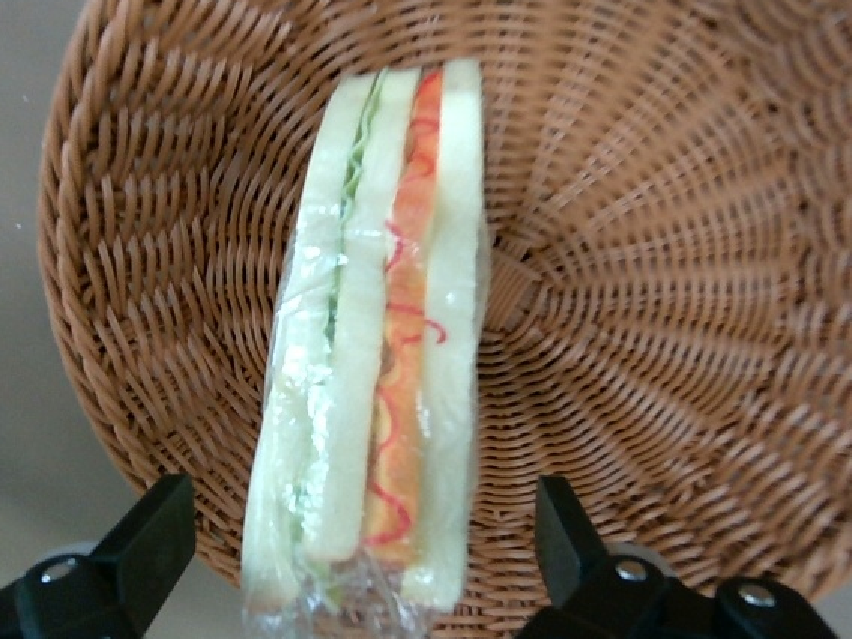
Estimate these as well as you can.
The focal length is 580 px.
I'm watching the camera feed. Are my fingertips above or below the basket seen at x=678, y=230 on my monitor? below
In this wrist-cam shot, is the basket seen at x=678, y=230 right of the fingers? yes
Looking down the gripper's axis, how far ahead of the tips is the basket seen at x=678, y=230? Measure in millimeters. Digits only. 49
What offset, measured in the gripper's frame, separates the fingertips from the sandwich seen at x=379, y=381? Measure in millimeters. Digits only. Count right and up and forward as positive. [+4, +38, -24]
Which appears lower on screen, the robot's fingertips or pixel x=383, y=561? pixel x=383, y=561
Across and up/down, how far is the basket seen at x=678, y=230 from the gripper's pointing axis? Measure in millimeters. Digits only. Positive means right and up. [+104, +68]
